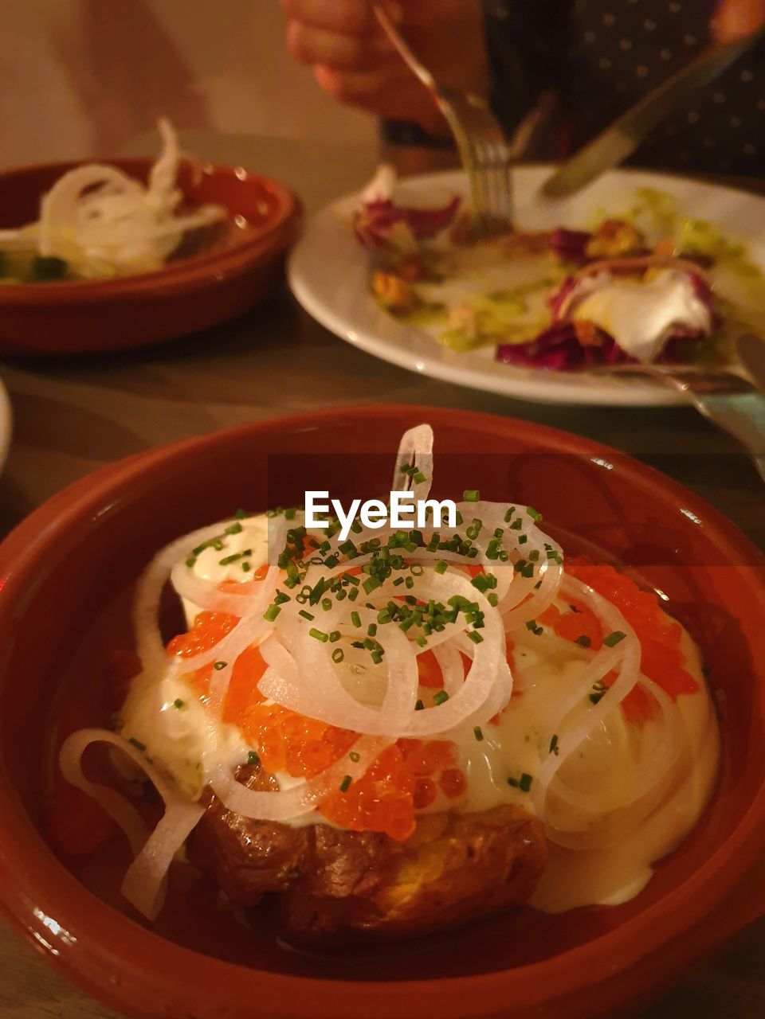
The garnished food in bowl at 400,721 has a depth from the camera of 25 cm.
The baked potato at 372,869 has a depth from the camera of 24 cm.
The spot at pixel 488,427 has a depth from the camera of 33 cm.
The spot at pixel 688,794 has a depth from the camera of 25 cm.
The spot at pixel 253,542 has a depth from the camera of 30 cm.
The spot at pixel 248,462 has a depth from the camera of 32 cm.
